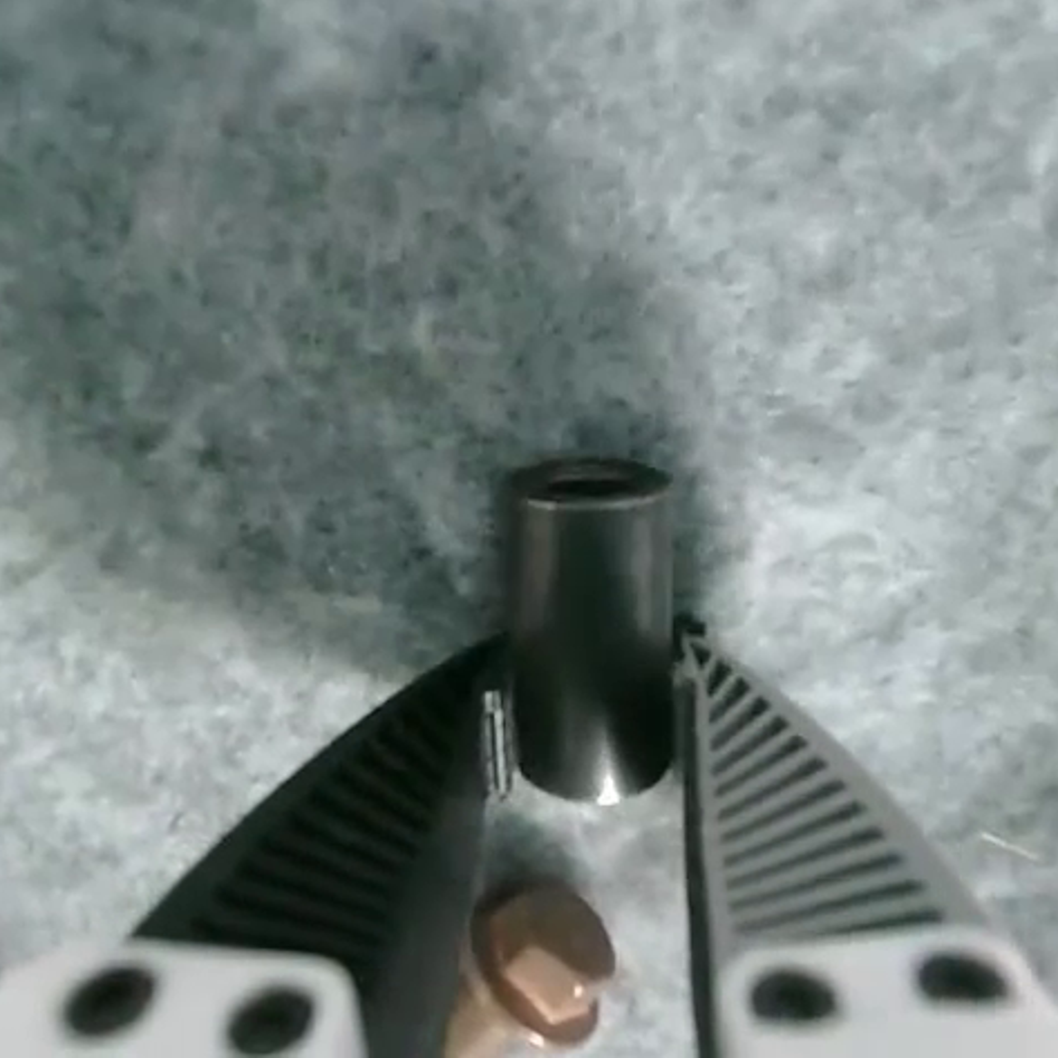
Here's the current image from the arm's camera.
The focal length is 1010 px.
As the crow flies, the black sleeve at column 589, row 591 to the copper bolt at column 537, row 969 is 0.049 m.
The overall length of the black sleeve works out to 0.037 m.
The copper bolt is at a depth of 0.119 m.
The real width of the black sleeve is roughly 0.018 m.
